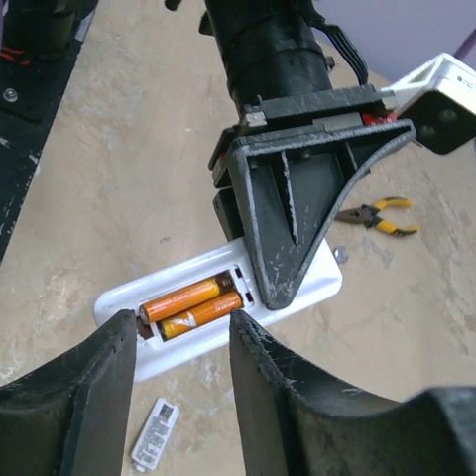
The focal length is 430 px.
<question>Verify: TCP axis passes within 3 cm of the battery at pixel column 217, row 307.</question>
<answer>No.</answer>
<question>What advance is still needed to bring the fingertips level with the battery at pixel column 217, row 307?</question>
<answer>Approx. 4.4 cm.</answer>
